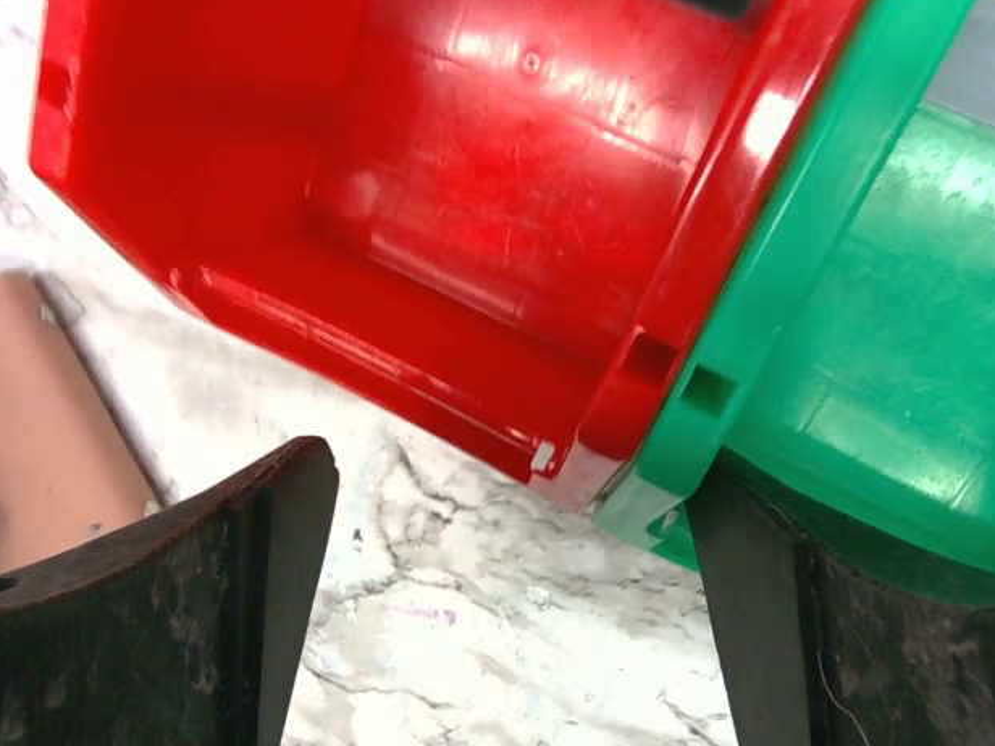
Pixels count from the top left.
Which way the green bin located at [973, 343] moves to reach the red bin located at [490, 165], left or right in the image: left.
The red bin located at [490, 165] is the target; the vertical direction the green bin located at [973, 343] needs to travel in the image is up.
